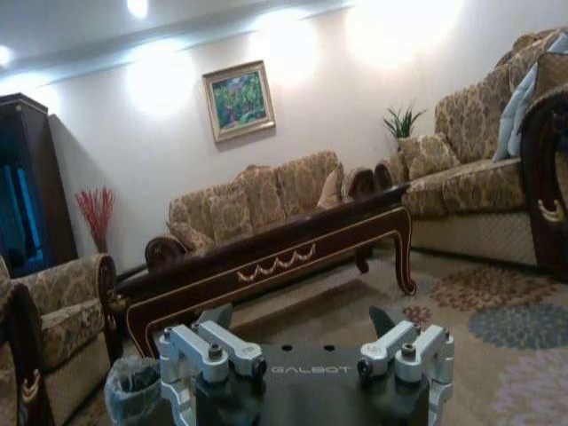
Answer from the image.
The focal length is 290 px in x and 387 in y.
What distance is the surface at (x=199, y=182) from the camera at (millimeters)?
3603 mm, roughly.

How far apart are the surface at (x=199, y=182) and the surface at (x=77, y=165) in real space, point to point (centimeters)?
That's roughly 142.3 cm.

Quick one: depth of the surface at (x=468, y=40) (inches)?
Its depth is about 125.8 in.

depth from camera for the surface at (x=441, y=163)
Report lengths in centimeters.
Looks like 241.9 cm.

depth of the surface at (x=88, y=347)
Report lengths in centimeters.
182.2 cm from the camera.

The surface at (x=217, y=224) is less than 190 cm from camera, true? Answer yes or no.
no

